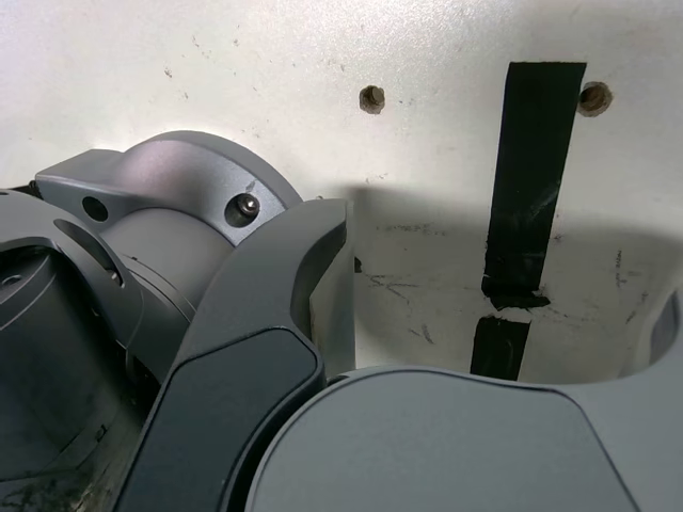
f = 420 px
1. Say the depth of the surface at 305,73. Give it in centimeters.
13 centimeters
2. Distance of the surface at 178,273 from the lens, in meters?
0.14 meters
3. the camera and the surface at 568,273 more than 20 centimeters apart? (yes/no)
no
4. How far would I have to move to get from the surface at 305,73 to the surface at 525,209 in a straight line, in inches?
3 inches
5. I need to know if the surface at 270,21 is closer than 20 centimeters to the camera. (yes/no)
yes
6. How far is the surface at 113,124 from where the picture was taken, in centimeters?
17 centimeters
